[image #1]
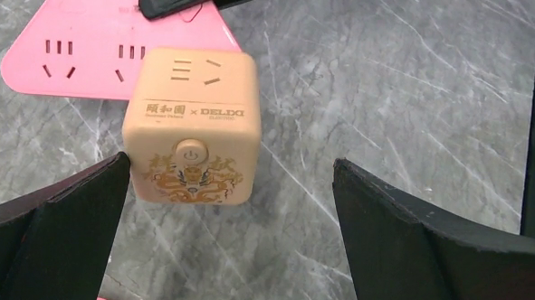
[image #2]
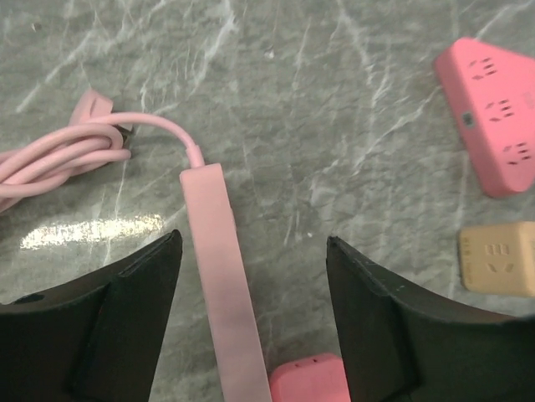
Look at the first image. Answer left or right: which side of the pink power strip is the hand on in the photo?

right

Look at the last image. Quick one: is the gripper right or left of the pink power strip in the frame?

left

